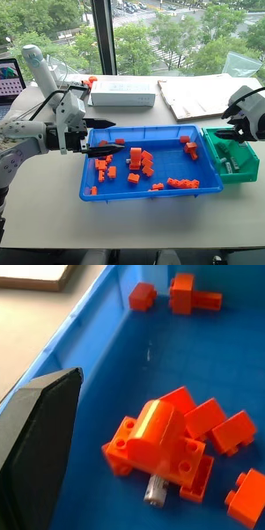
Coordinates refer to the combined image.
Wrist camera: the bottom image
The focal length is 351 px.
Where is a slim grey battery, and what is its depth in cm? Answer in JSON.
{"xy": [154, 489], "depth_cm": 22.2}
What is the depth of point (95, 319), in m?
0.300
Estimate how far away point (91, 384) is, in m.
0.297
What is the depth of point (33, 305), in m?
0.379
